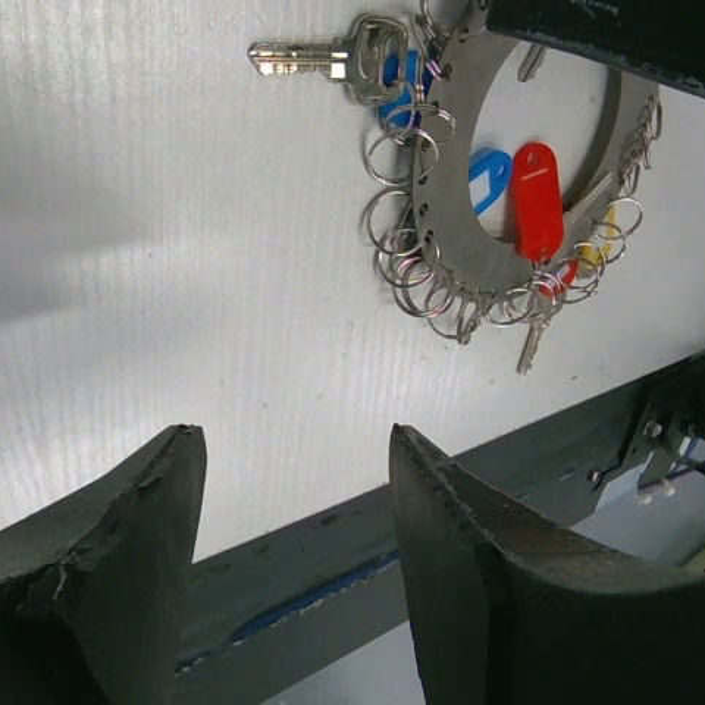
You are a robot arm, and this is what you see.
- Tapping the silver key located at column 350, row 58 on its right side as the camera sees it: will that move the silver key located at column 350, row 58 away from the red tag located at column 536, row 179?
- yes
- After rotating the image 180 degrees, would the silver key located at column 350, row 58 be shown higher than the red tag located at column 536, row 179?
- no
- In image terms, which way, right or left, should the gripper shift to go from the silver key located at column 350, row 58 over to the red tag located at column 536, row 179?
- right
